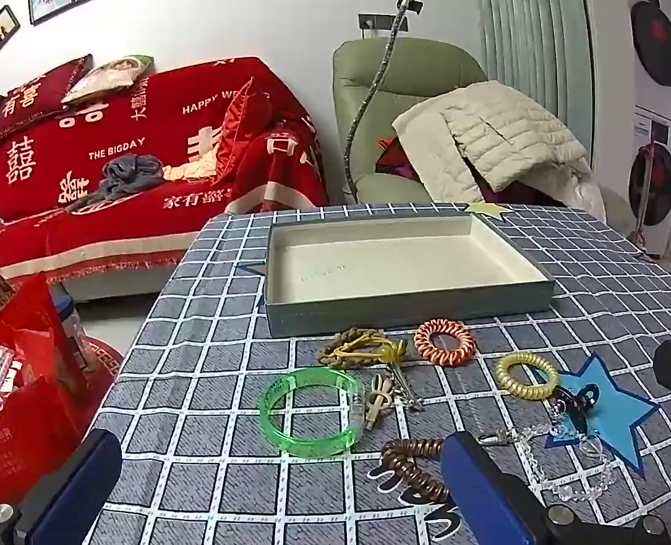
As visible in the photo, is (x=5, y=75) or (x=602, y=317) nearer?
(x=602, y=317)

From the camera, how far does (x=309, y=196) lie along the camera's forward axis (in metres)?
1.12

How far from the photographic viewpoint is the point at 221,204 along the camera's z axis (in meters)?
1.15

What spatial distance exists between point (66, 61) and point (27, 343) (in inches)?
84.91

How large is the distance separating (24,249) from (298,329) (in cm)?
140.8

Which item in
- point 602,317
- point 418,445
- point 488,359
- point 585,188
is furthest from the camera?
point 585,188

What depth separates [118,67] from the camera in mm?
1473

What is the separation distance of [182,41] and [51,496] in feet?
7.08

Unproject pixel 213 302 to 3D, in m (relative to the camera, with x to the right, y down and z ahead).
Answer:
(-0.130, 0.031, 0.391)

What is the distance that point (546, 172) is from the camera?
87.8 centimetres

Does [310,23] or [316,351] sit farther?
[310,23]

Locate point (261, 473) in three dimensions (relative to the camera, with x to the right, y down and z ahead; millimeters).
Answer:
(-42, 122, 206)

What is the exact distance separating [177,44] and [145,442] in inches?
81.20

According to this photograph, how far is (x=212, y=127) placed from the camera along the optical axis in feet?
5.13

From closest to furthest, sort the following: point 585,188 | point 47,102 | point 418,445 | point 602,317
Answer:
1. point 418,445
2. point 602,317
3. point 585,188
4. point 47,102

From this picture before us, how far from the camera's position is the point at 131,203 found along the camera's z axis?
1.18 m

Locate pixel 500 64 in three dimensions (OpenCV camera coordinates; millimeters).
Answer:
(867, -1075, 1617)

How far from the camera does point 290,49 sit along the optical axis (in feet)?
5.60

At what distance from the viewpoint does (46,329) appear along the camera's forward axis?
1.483 feet

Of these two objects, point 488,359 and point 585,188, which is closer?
point 488,359

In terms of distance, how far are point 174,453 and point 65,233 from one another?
1.29 meters

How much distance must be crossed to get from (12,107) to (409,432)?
2.32 meters

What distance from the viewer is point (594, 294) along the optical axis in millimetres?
388
